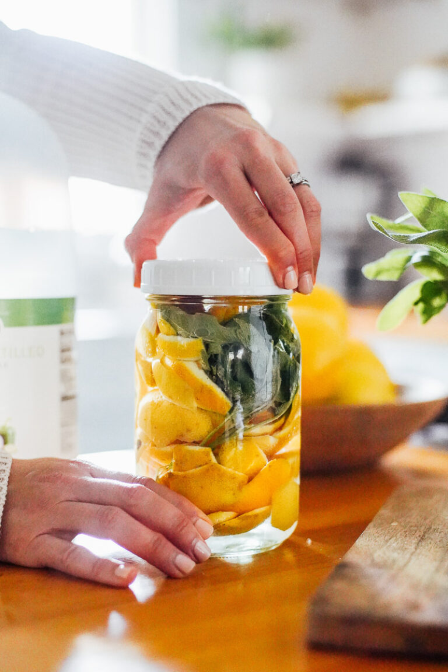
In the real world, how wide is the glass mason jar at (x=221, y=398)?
Looks like 97 millimeters.
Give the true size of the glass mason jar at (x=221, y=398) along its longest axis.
175 millimeters.
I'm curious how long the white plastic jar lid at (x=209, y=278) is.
About 88 millimeters, I think.
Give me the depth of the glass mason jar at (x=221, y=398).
About 600 millimeters.
